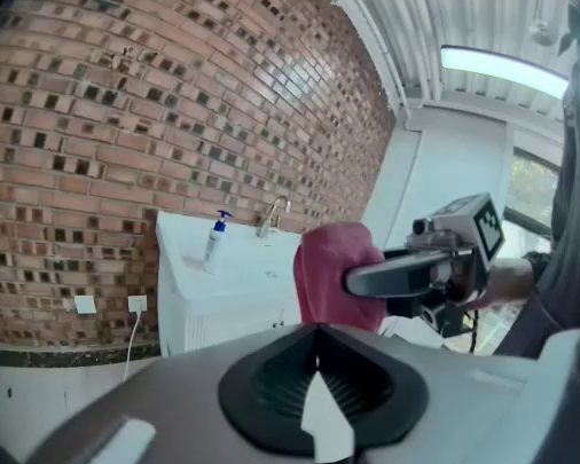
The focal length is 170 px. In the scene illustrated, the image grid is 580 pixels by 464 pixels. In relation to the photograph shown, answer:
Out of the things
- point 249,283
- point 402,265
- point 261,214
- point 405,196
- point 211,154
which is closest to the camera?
point 402,265

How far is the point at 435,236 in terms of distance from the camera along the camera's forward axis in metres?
0.148

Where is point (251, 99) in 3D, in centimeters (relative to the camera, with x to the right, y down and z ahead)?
(-19.1, -61.5, 70.1)

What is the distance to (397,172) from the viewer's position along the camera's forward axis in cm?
178.5

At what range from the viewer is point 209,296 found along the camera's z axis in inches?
14.73

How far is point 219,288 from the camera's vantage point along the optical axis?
0.416 meters

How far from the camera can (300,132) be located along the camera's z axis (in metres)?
0.965

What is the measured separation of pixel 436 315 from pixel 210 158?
0.855 m

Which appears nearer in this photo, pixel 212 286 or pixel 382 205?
pixel 212 286

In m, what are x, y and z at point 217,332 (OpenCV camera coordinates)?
(-0.215, 0.283, 0.438)

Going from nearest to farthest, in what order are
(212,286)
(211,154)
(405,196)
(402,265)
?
(402,265) → (212,286) → (211,154) → (405,196)

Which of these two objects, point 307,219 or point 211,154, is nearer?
point 211,154

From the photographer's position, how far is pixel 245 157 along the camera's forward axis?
806 millimetres

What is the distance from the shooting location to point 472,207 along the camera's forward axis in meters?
0.113

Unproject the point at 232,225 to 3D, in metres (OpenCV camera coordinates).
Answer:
(-0.293, -0.036, 0.867)

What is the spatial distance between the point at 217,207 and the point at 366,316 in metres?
0.805

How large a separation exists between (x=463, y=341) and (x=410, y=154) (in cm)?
242.2

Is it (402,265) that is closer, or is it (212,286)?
(402,265)

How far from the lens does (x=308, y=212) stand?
127.4cm

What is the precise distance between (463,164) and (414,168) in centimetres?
57.9

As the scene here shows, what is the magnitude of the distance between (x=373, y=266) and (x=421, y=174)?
2.130 meters

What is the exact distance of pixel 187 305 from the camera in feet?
1.117

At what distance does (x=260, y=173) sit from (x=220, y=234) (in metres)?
0.541
